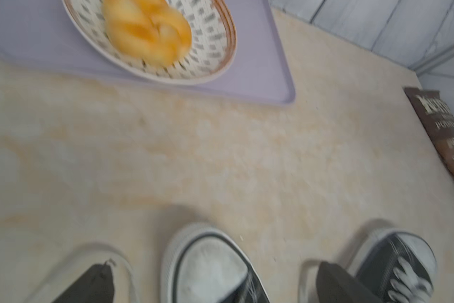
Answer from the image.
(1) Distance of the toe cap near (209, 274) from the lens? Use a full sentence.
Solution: Seen from the camera, the toe cap near (209, 274) lies at a depth of 196 mm.
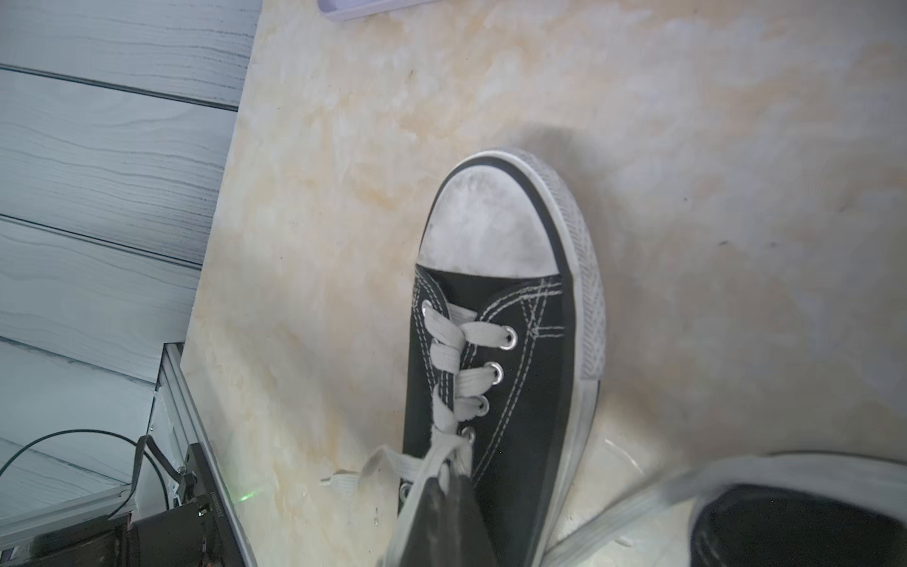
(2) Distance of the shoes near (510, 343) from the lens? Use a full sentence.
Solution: Seen from the camera, the shoes near (510, 343) lies at a depth of 123 mm.
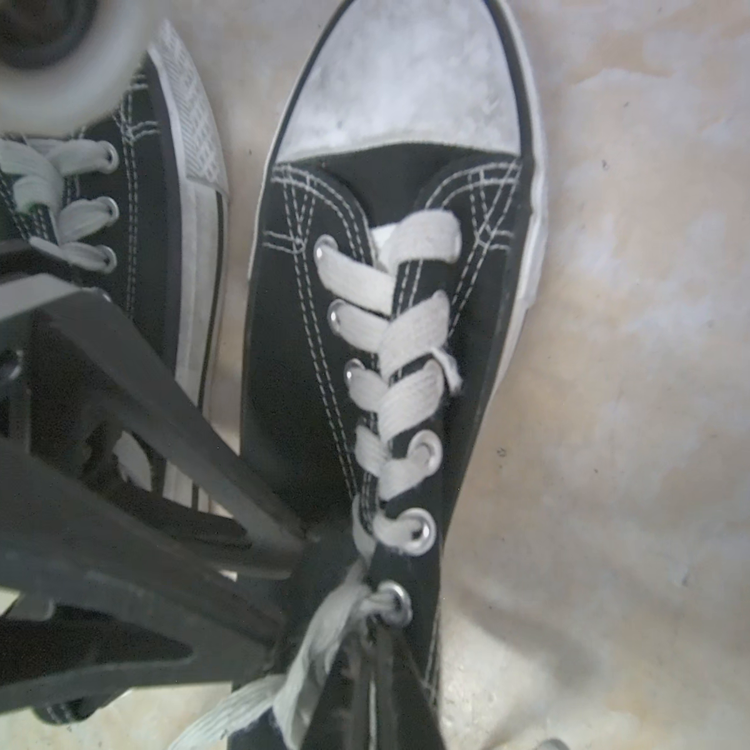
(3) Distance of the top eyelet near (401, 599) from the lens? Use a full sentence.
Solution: Seen from the camera, the top eyelet near (401, 599) lies at a depth of 91 mm.
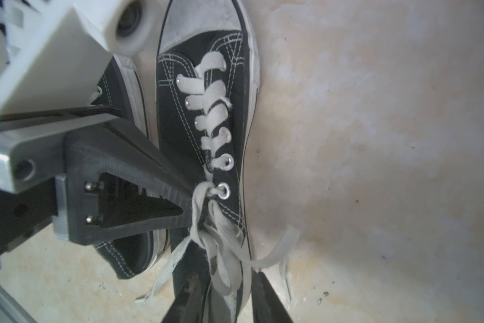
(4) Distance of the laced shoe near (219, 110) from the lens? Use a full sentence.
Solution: Seen from the camera, the laced shoe near (219, 110) lies at a depth of 112 mm.
